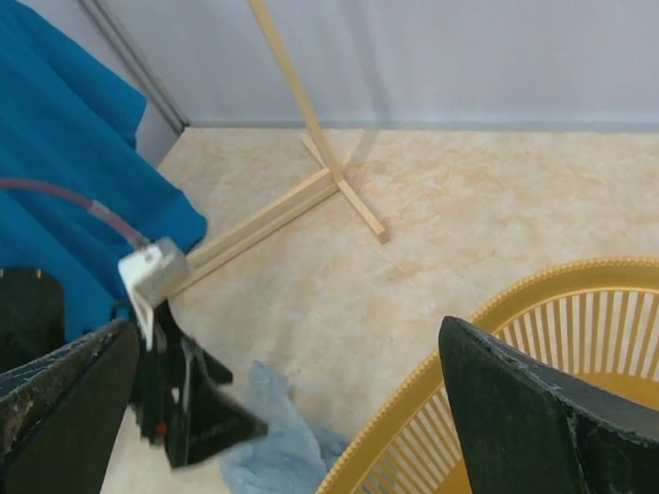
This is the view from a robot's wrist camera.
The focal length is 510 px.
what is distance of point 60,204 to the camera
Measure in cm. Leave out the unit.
60.2
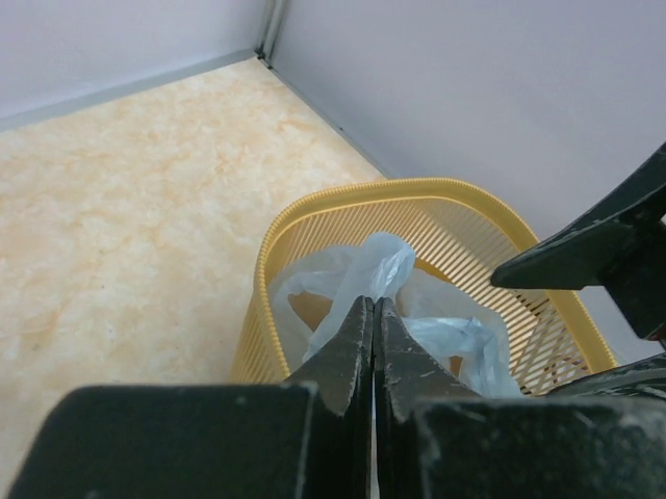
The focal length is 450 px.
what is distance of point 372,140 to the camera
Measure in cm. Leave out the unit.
86.0
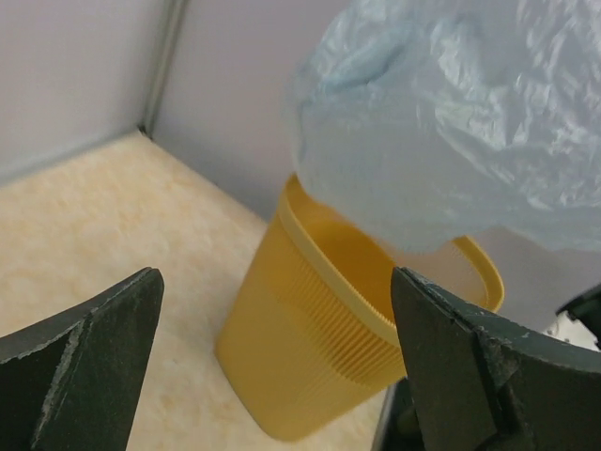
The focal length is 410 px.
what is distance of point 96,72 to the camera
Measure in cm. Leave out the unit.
70.8
